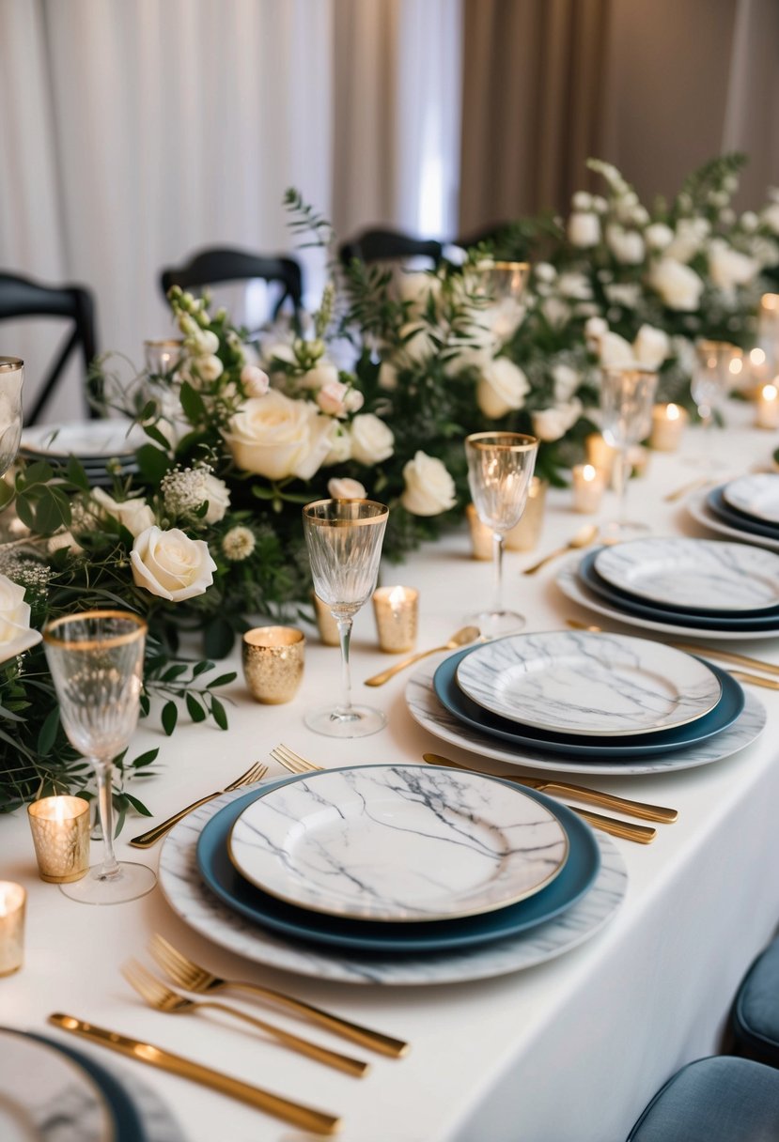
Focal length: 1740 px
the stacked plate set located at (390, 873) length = 1.1 ft
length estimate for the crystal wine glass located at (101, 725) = 0.7 ft
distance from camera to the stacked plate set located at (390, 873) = 4.2 ft
